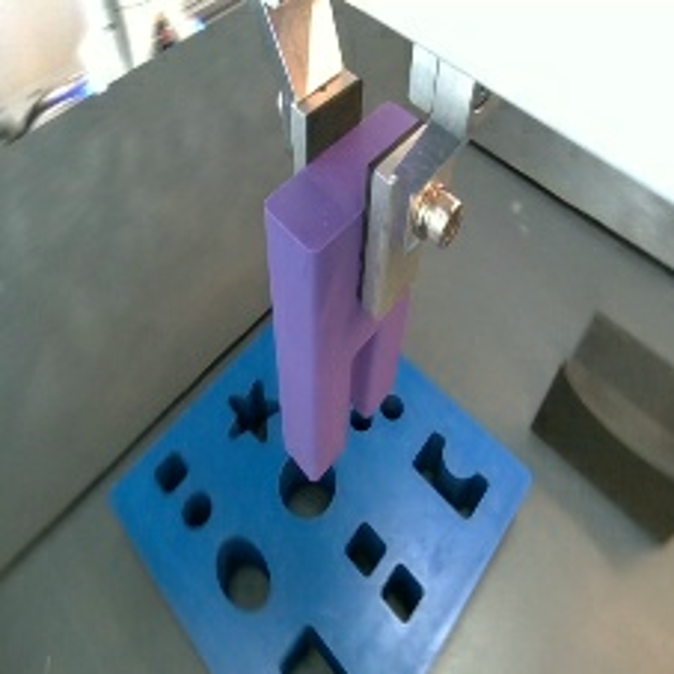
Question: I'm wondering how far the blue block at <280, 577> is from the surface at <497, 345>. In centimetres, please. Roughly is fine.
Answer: 28 cm

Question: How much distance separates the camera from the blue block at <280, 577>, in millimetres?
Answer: 316 mm

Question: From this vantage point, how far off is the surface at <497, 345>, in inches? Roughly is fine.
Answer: 19 in

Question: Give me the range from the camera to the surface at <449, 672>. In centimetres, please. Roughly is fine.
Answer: 33 cm

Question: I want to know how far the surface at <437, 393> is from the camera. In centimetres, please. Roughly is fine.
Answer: 39 cm

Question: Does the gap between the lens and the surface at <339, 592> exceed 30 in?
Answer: no

